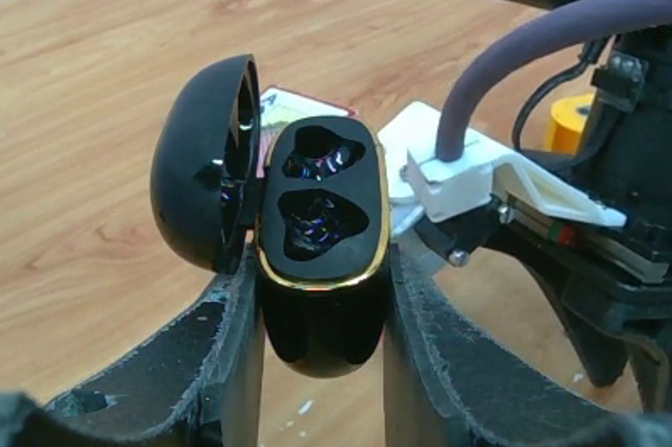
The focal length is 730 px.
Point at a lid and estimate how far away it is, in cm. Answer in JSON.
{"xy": [205, 154], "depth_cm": 11.6}
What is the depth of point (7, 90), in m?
0.520
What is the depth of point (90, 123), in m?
0.489
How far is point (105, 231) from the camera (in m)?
0.407
